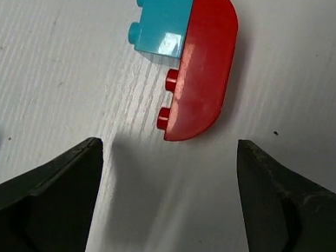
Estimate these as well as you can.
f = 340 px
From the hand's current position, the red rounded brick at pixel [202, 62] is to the right.
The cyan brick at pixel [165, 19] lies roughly 5.4 cm from the fingertips.
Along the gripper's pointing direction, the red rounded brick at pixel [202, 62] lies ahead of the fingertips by 1.5 cm.
